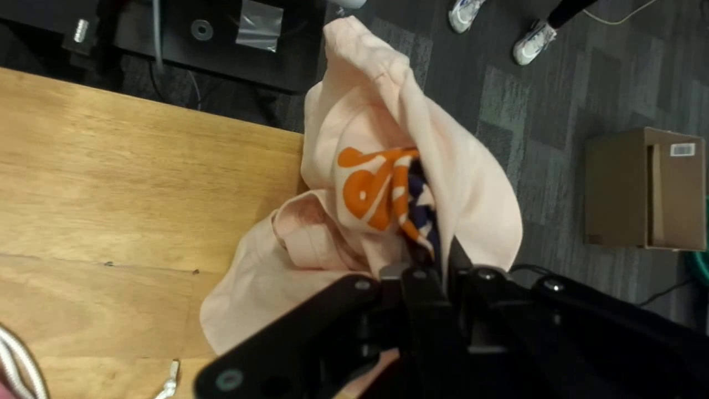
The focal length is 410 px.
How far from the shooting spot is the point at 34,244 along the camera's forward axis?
0.322 meters

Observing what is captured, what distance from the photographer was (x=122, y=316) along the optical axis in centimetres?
34.1

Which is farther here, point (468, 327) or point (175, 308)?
point (175, 308)

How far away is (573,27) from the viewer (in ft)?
5.612

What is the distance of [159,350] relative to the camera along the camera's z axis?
35.0cm

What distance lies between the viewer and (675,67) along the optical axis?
196.1 centimetres

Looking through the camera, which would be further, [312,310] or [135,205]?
[135,205]

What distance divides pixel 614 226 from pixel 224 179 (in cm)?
165.3

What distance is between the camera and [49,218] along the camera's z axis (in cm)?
32.7

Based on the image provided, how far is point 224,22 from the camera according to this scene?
1.282 ft

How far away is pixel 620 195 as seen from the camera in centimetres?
157.3

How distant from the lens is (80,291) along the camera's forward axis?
331mm

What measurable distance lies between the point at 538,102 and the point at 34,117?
1.665m

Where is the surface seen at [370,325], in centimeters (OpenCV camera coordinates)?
(0.4, 3.6, 11.9)

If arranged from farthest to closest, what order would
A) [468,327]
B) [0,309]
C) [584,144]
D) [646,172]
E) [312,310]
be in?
[584,144] > [646,172] > [0,309] > [468,327] > [312,310]

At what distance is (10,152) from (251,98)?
3.015 ft

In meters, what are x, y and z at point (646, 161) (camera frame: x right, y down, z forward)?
(1.067, -0.150, 1.496)

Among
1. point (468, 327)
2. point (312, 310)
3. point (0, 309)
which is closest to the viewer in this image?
point (312, 310)

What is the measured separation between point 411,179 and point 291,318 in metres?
0.072

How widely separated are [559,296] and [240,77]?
36.3cm

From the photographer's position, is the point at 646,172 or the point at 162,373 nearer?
the point at 162,373

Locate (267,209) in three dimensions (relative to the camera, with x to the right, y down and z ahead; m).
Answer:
(-0.086, 0.007, 0.392)

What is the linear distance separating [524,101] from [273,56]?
56.17 inches
